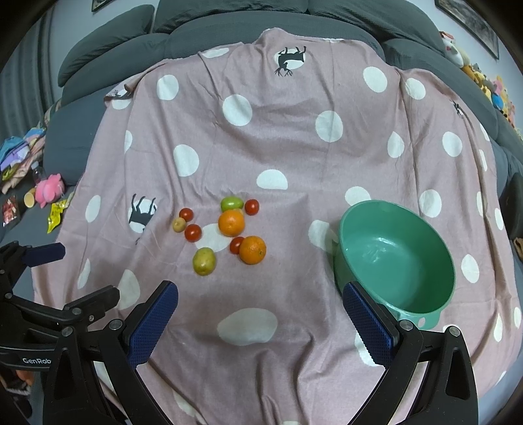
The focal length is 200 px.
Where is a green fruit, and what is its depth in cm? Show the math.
Position in the image: (204, 260)
Edge pixels: (204, 247), (204, 275)
Size in pixels = 275 - 247 = 28 px
True size ≈ 4.1 cm
Depth = focal length · true size / size in pixels = 200 · 4.1 / 28 = 29.3 cm
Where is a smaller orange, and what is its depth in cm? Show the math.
Position in the image: (253, 250)
Edge pixels: (252, 235), (252, 264)
Size in pixels = 264 - 235 = 29 px
True size ≈ 4.2 cm
Depth = focal length · true size / size in pixels = 200 · 4.2 / 29 = 29.0 cm
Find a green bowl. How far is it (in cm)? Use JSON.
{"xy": [389, 250], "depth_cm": 30.9}
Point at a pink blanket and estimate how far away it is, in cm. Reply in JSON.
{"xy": [309, 127], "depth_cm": 38.4}
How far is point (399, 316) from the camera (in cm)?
15.9
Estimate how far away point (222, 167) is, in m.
0.411
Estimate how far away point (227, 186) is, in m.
0.395
